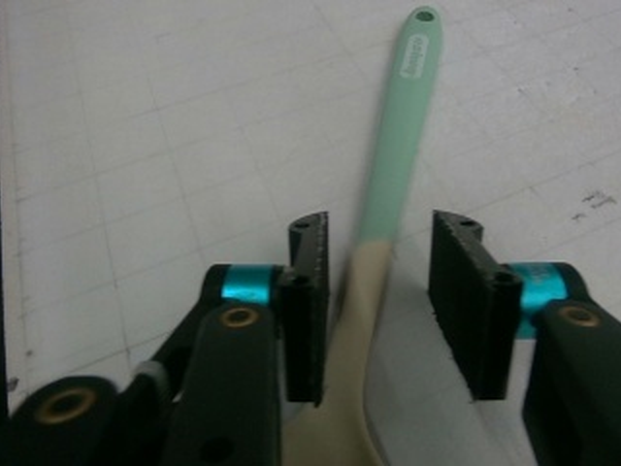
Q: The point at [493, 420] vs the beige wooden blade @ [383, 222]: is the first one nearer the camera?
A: yes
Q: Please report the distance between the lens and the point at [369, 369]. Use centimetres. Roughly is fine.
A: approximately 10 centimetres
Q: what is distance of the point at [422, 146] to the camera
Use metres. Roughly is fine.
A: approximately 0.14 metres
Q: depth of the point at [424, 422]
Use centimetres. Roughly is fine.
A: approximately 9 centimetres
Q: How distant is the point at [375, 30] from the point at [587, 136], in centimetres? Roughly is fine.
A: approximately 9 centimetres
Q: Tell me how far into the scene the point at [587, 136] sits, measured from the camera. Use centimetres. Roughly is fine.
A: approximately 13 centimetres
